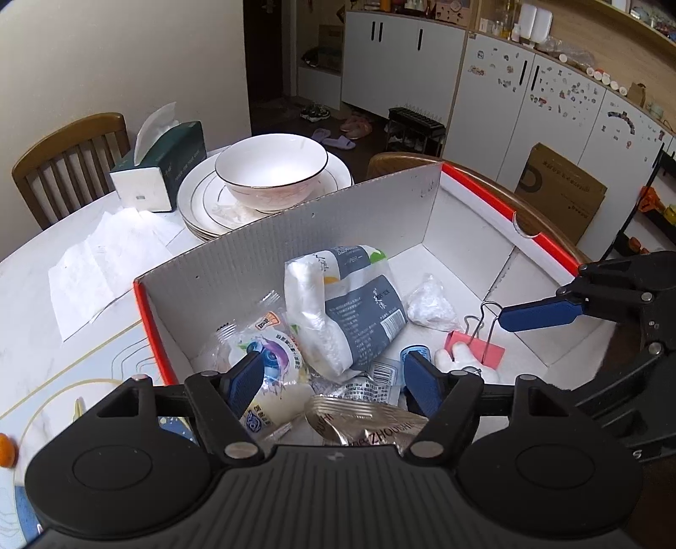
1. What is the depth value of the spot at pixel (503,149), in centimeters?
148
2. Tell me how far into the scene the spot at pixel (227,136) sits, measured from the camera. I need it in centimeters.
114
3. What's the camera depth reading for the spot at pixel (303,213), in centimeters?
22
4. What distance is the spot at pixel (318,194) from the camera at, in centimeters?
34
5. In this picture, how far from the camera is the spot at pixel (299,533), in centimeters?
4
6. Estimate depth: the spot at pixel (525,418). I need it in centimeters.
6
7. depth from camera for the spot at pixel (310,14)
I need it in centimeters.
199
